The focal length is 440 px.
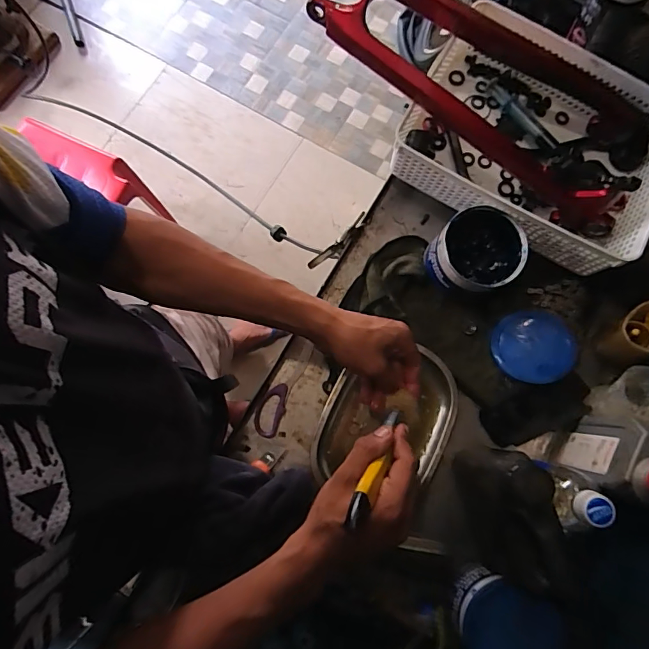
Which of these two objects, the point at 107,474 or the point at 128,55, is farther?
the point at 128,55

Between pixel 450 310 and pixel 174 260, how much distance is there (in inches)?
14.59

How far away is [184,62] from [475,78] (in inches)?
56.13

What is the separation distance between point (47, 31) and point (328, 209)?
49.94 inches

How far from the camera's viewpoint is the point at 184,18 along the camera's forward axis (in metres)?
1.731

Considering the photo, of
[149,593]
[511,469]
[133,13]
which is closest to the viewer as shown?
[511,469]

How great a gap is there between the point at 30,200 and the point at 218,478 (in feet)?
1.172

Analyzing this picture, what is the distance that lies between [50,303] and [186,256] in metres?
0.166

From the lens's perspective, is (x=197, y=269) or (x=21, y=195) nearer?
(x=21, y=195)

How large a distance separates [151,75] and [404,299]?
158.7 centimetres

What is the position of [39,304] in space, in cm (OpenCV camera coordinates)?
(-17.0, -1.2, 26.1)

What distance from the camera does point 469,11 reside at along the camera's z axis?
0.530 m

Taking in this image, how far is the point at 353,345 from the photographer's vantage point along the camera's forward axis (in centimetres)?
44.9

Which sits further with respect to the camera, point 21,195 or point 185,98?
point 185,98

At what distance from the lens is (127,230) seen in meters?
0.401

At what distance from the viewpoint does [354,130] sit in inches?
64.32

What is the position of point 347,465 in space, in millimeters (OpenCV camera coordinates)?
(22, 131, 406)

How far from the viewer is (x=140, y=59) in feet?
5.500

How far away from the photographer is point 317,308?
1.456 ft

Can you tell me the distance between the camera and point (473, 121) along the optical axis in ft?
1.740

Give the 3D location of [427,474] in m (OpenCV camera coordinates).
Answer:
(0.131, 0.191, 0.560)

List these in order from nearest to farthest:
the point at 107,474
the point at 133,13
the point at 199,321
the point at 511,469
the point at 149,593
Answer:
the point at 107,474, the point at 511,469, the point at 149,593, the point at 199,321, the point at 133,13

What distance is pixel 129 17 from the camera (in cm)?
172.9
